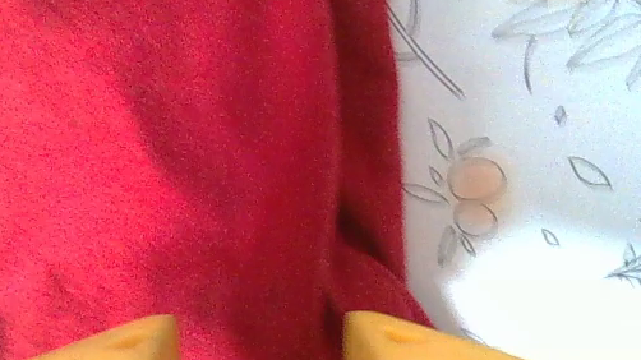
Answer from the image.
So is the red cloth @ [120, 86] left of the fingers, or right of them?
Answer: left
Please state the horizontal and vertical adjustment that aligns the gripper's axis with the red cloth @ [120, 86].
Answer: 1.2in left, 1.5in up
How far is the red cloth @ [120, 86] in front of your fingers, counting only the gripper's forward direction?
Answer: 1.3in
